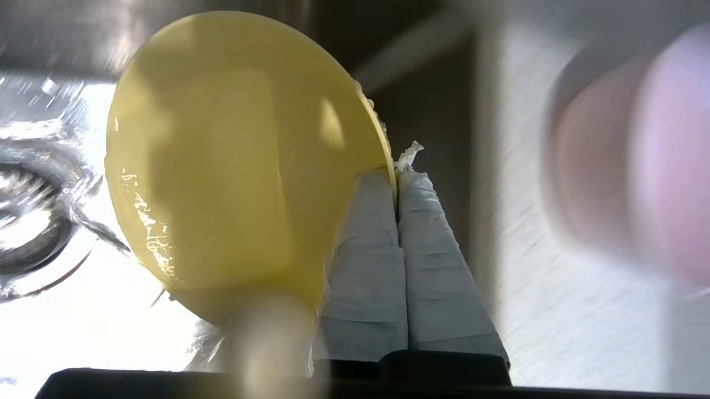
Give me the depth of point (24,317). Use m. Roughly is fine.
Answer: 0.25
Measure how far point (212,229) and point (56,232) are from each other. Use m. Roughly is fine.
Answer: 0.16
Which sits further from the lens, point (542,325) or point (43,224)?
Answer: point (43,224)
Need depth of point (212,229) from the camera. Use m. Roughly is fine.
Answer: 0.18
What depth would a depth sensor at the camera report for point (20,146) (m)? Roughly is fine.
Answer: 0.24
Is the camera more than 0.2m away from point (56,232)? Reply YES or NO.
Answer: YES
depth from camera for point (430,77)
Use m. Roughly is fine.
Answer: 0.21
